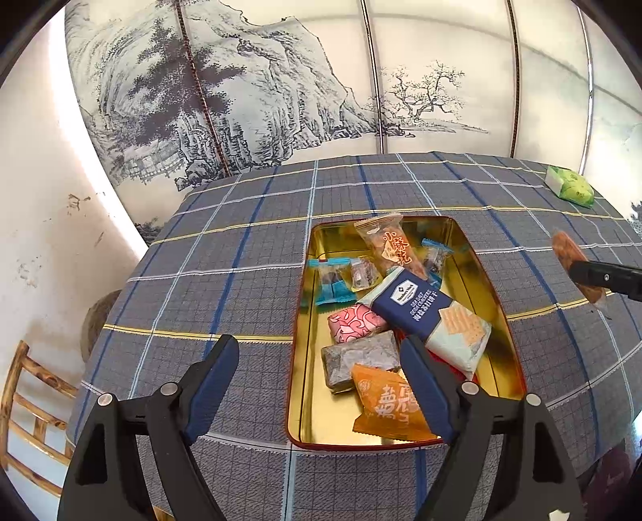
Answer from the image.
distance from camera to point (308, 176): 515 millimeters
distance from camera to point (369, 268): 261 millimeters
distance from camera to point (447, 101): 532 millimeters
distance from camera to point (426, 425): 133 millimeters
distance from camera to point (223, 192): 547 millimeters
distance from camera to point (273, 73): 497 millimeters
